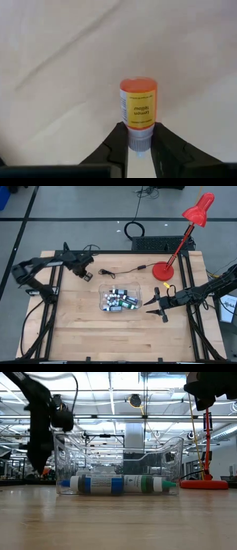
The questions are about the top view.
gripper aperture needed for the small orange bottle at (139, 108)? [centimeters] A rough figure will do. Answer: Around 2 centimeters
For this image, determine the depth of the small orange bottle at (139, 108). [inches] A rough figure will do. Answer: Around 3 inches
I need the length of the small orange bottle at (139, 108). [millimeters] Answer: Around 40 millimeters
